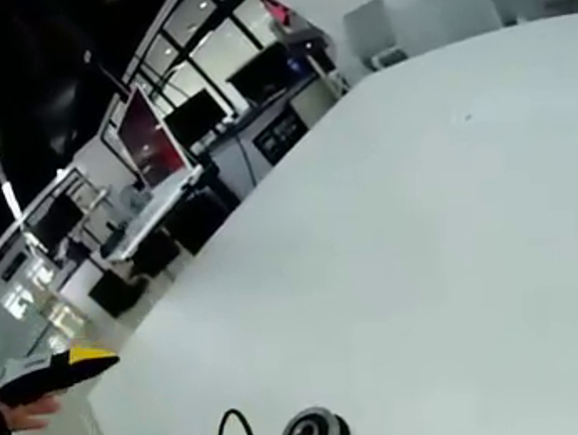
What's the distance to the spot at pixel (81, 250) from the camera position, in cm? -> Depth: 337.4 cm.
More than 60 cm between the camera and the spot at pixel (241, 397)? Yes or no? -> no
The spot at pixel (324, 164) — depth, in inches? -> That's 24.4 in.
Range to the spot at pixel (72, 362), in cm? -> Somewhere near 24.3 cm.
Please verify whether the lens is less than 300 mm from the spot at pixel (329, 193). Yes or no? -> no
